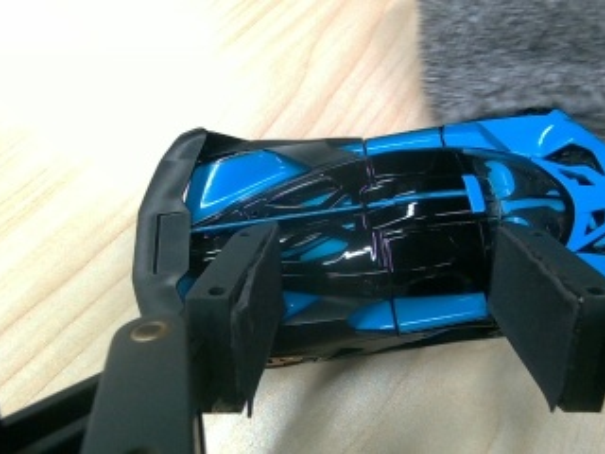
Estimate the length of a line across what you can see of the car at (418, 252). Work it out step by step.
Real size ≈ 6.5 cm
Endpoints: (410, 131), (424, 344)
Apparent size = √((424 - 410)² + (344 - 131)²) = 213 px
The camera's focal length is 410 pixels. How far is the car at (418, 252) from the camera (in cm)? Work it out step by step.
Distance = focal length × real size / apparent size = 410 × 6.5 / 213 = 12.5 cm
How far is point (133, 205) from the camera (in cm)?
15.2
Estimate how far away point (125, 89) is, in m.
0.178
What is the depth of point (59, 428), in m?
0.060
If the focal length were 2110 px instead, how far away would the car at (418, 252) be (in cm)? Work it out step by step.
Distance = focal length × real size / apparent size = 2110 × 6.5 / 213 = 64.4 cm
